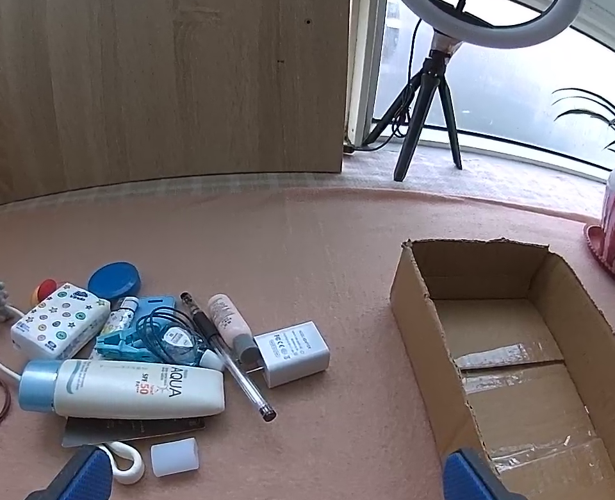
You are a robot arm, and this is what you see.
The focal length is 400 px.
In terms of distance to the camera, between the point at (9, 409) and the point at (22, 463) the larger belongs to the point at (9, 409).
The point at (493, 229) lies at roughly 466 mm from the camera.
When the point at (574, 294) and the point at (371, 2) are compared by camera distance, the farther is the point at (371, 2).
The point at (387, 188) appears at a camera distance of 520 mm.
